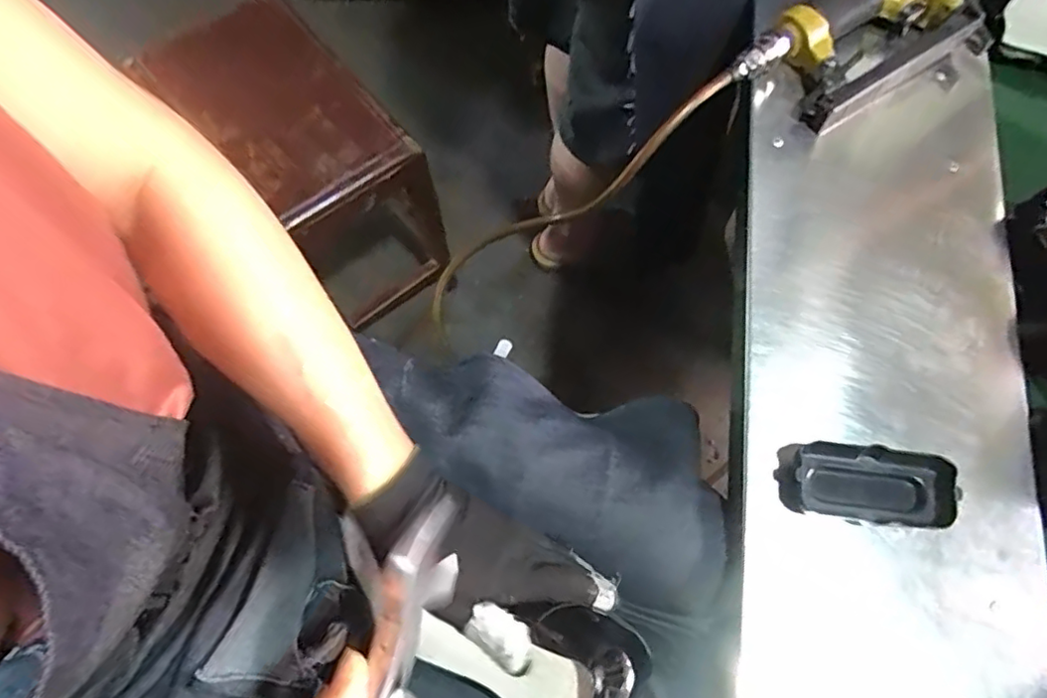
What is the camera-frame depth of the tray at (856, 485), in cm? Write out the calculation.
Edges: (774, 470), (958, 499)
True size across the view ≈ 13.1 cm
Size in pixels = √((958 − 774)² + (499 − 470)²) = 186 px
Focal length ≈ 620 px
Depth = focal length × true size / size in pixels = 620 × 13.1 / 186 = 43.7 cm
